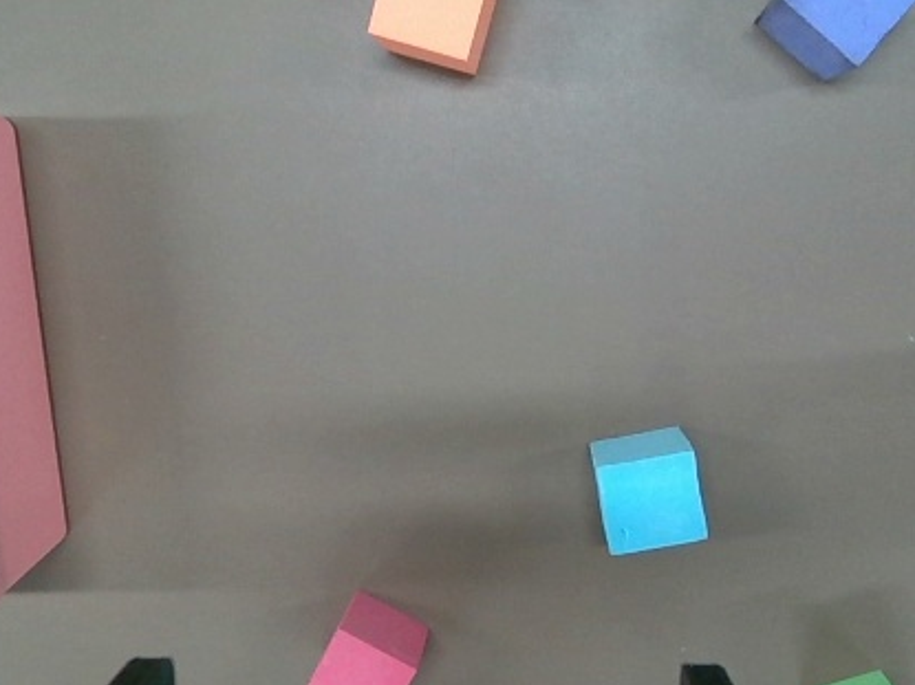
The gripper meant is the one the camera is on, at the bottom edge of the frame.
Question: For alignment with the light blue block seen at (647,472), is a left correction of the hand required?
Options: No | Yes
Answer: No

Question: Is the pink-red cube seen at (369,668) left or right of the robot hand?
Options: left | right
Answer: left

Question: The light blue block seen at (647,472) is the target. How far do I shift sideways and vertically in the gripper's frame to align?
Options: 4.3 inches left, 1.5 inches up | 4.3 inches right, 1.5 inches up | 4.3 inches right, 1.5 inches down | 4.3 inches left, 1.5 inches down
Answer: 4.3 inches right, 1.5 inches down

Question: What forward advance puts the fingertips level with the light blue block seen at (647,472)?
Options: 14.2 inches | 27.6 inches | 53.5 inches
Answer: 14.2 inches

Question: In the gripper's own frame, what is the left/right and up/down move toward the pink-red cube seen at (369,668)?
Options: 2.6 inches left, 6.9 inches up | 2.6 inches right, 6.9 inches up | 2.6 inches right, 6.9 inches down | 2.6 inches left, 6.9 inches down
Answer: 2.6 inches left, 6.9 inches down

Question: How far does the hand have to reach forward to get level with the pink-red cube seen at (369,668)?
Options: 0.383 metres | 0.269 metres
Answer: 0.383 metres

